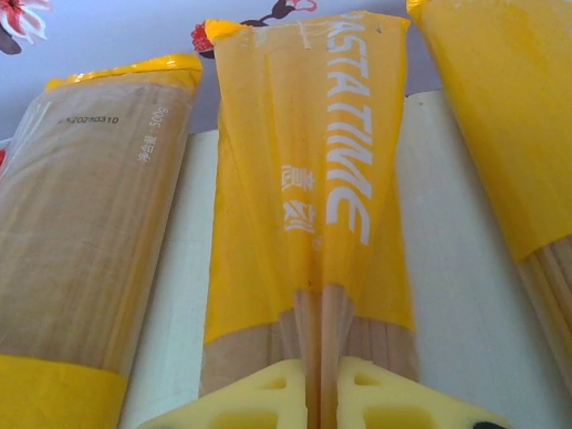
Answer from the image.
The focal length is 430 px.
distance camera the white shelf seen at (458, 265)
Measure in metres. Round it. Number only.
0.14
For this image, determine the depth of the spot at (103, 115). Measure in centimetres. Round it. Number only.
19
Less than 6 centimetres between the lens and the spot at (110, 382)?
No.
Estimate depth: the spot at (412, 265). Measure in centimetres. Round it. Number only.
14
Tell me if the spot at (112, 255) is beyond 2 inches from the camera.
Yes.
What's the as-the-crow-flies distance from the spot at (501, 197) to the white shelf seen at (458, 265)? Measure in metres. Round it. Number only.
0.03
